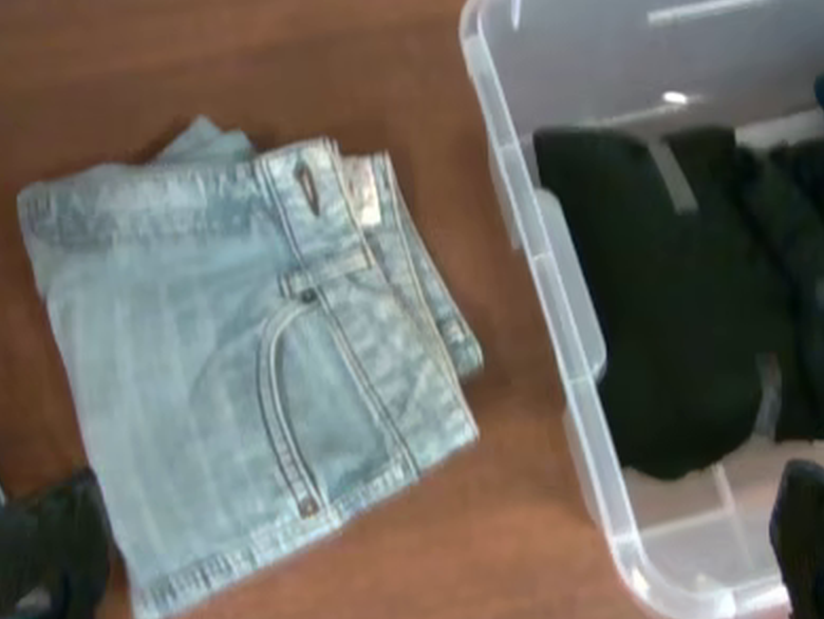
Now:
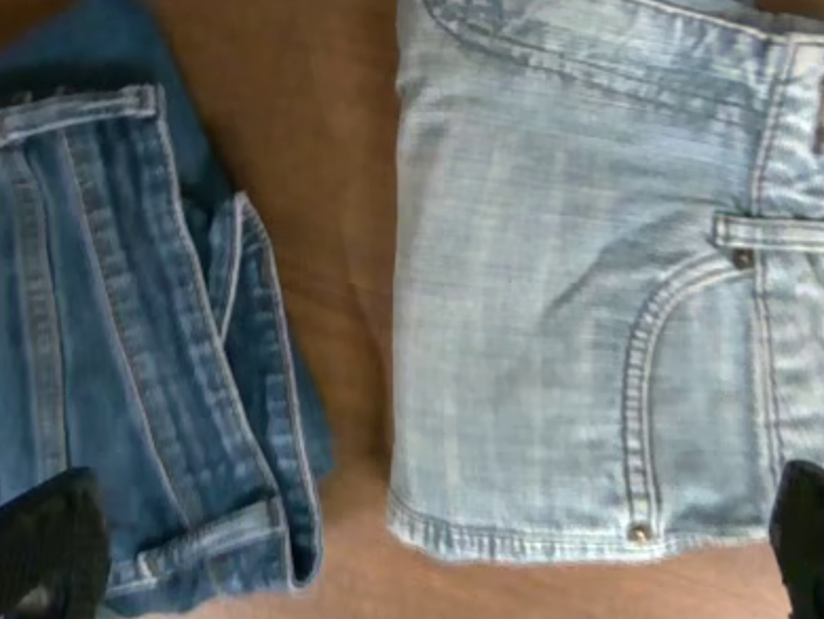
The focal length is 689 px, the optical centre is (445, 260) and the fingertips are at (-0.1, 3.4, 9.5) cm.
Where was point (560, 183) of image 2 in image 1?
[168, 304]
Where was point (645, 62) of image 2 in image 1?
[190, 208]
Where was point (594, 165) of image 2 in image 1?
[189, 283]
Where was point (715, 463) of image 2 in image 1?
[349, 437]
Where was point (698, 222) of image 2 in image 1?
[269, 287]
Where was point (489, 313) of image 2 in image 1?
[147, 408]
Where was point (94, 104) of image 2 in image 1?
out of view
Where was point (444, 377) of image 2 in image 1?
[127, 468]
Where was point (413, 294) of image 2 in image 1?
[87, 419]
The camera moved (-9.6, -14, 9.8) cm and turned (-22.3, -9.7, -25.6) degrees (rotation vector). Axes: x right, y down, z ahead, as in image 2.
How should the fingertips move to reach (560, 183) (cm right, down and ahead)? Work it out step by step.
Match in image 1: (168, 304)
Lens distortion: small
With the camera's turn undone = (168, 304) rotated by (22.3, 9.7, 25.6) degrees = (346, -65)
Parallax in y = -65 - 183 = -248 px
Pixels from centre = -65 - 260 = -325 px
Depth = (focal length * move down - pixels from centre * move ahead) / parallax = (689 * (-14) - (-325) * 9.8) / (-248) = (-9646 - (-3185)) / (-248) = -6461 / (-248) = 26.1 cm
Right of the camera = (x - centre x) * depth / focal length = (560 - 445) * 26.1 / 689 = 4.4 cm
Down from the camera = (y - centre y) * depth / focal length = (183 - 260) * 26.1 / 689 = -2.9 cm
Offset = (right, down, depth) - fingertips = (4.4, -2.9, 26.1) - (-0.1, 3.4, 9.5) = (4.5, -6.3, 16.6) cm
If I closed now, would that point be between the fingertips? no
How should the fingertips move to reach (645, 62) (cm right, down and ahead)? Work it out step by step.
Match in image 1: (190, 208)
Lens distortion: small
With the camera's turn undone = (190, 208) rotated by (22.3, 9.7, 25.6) degrees = (402, -162)
Parallax in x = 402 - 645 = -243 px
Pixels from centre = 402 - 445 = -43 px
Depth = (focal length * move right - pixels from centre * move ahead) / parallax = (689 * (-9.6) - (-43) * 9.8) / (-243) = (-6614.4 - (-421.4)) / (-243) = -6193 / (-243) = 25.5 cm
Right of the camera = (x - centre x) * depth / focal length = (645 - 445) * 25.5 / 689 = 7.4 cm
Down from the camera = (y - centre y) * depth / focal length = (62 - 260) * 25.5 / 689 = -7.3 cm
Offset = (right, down, depth) - fingertips = (7.4, -7.3, 25.5) - (-0.1, 3.4, 9.5) = (7.5, -10.7, 16.0) cm
If I closed now, would that point be between the fingertips? no
